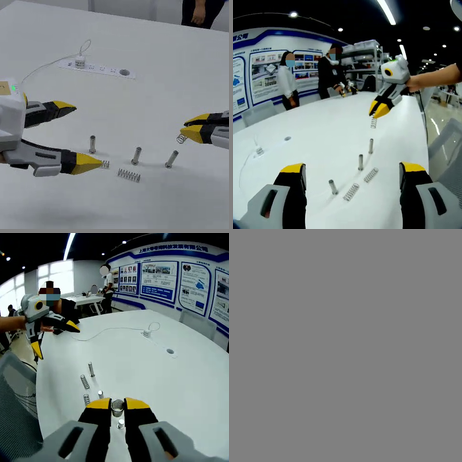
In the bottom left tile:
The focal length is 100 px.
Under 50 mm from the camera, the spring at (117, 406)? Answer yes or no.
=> No
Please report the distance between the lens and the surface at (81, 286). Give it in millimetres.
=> 3714 mm, roughly.
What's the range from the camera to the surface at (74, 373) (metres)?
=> 0.335 m or so.
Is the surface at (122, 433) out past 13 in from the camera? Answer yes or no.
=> No
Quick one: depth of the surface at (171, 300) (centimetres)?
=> Maybe 181.6 cm.
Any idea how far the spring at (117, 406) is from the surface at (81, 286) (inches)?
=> ~188.1 in
